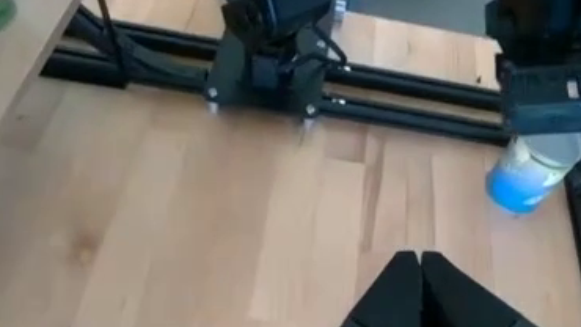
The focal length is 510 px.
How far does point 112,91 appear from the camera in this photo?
59.5cm

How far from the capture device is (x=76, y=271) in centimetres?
46.9

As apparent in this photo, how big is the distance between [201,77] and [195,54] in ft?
0.165

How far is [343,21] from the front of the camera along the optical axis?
697mm

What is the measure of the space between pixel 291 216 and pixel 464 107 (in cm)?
27.0

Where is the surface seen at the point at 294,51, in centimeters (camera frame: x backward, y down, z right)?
(-56.2, -12.1, 0.7)

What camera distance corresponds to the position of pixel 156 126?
0.570 m

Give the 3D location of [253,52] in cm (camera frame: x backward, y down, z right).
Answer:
(-54.8, -11.5, -3.6)

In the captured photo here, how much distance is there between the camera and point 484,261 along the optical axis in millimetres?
494

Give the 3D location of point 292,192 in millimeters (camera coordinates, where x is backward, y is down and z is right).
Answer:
(-530, 31, 4)

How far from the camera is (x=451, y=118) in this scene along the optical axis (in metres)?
0.583

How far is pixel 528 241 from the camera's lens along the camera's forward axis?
51.0 cm

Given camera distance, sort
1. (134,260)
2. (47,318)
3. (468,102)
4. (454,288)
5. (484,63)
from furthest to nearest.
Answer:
(484,63) → (468,102) → (134,260) → (47,318) → (454,288)

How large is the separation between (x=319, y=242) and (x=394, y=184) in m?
0.112

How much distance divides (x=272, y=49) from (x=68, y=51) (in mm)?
229

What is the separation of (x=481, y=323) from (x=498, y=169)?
493 millimetres

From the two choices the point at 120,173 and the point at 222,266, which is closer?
the point at 222,266

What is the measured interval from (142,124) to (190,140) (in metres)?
0.055

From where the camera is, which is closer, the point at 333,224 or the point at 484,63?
the point at 333,224

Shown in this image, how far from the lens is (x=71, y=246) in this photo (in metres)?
0.484

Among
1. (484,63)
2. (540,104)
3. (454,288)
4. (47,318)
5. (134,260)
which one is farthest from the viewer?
(484,63)

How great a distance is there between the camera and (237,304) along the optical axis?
45.7cm

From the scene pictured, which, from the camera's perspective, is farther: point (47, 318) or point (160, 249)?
point (160, 249)
